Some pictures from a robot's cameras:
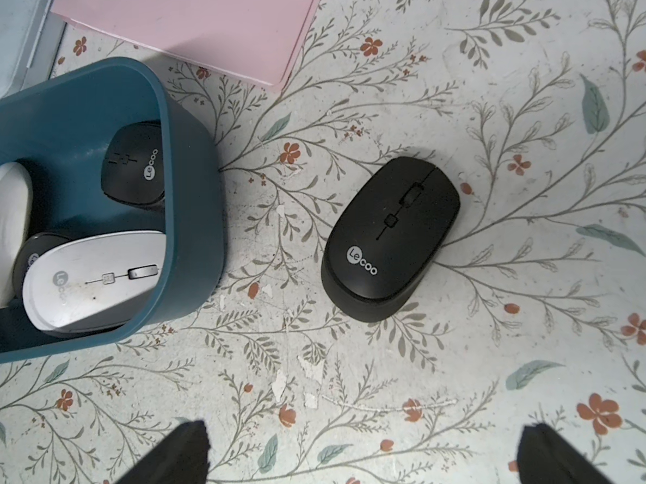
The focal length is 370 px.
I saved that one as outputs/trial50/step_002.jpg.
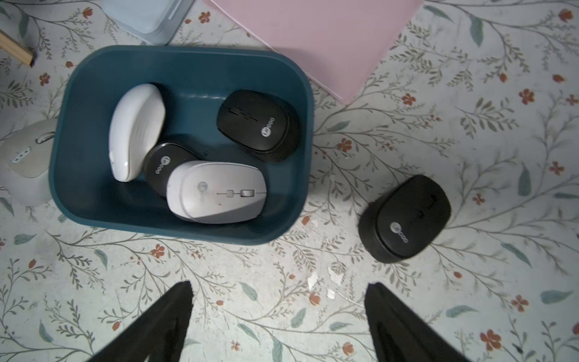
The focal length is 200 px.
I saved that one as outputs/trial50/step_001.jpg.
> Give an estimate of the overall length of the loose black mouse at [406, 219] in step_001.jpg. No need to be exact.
4 in.
